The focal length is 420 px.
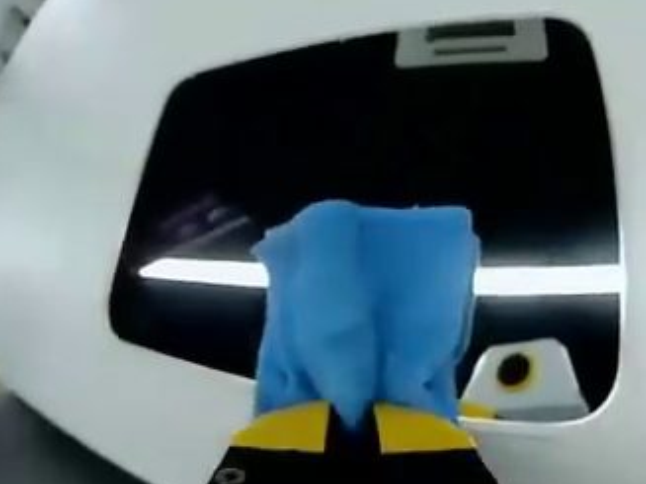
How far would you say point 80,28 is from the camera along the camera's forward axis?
403 mm

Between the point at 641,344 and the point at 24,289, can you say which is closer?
the point at 641,344

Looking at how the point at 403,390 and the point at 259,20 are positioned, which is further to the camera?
the point at 259,20

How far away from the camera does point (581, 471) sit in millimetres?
99

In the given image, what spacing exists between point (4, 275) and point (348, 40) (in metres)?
0.339

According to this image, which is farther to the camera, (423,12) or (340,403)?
(423,12)

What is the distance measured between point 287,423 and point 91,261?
190mm

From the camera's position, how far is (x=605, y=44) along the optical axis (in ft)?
0.436

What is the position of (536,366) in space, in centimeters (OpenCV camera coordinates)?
(6.5, 3.9, 11.2)

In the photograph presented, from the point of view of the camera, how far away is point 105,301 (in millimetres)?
212

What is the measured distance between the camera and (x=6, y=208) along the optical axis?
330 mm

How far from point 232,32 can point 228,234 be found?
144mm

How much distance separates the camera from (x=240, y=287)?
0.553 feet

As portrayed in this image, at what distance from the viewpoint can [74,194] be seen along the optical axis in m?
0.264

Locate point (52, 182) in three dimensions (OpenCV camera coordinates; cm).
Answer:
(-22.4, -4.6, 29.0)

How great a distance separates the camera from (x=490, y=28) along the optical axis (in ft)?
0.504

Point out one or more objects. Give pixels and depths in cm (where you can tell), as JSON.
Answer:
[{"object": "blue cloth", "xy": [364, 309], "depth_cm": 11.1}, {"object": "mirror", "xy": [368, 161]}, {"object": "bright strip", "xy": [546, 275], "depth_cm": 11.8}]

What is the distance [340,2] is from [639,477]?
25.6 centimetres
